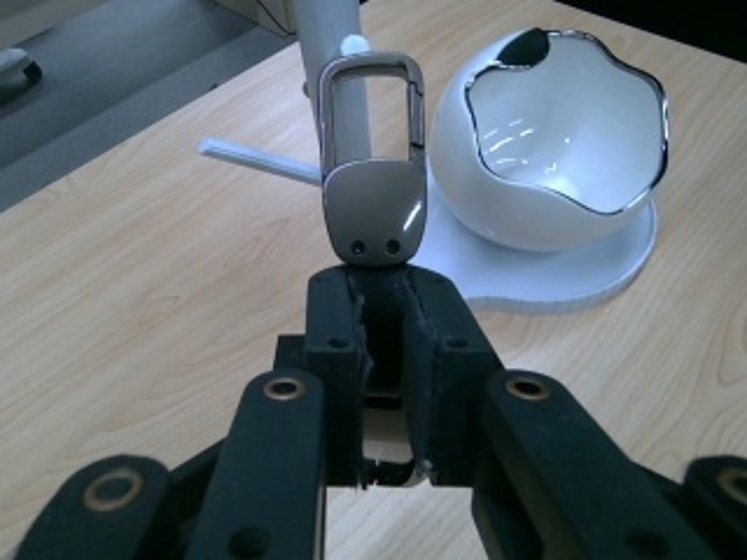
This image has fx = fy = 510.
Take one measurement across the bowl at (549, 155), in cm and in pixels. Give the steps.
Real size ≈ 12.2 cm
Edge pixels: (548, 31), (548, 250)
Apparent size = 250 - 31 = 219 px
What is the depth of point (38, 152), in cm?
139.5
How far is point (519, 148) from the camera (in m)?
0.345
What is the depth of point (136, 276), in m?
0.367
